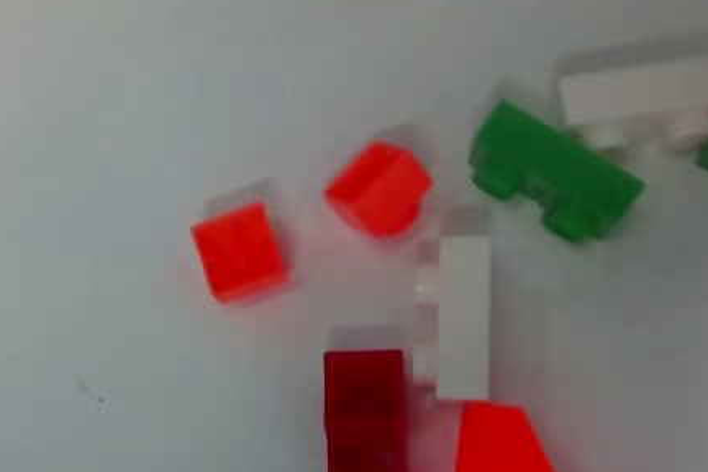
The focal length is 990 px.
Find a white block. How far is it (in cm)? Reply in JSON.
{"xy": [671, 99], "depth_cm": 18.8}
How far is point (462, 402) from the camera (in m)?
0.198
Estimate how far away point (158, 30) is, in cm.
21.9
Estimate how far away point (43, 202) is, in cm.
21.8
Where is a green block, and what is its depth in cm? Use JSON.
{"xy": [518, 156], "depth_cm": 19.1}
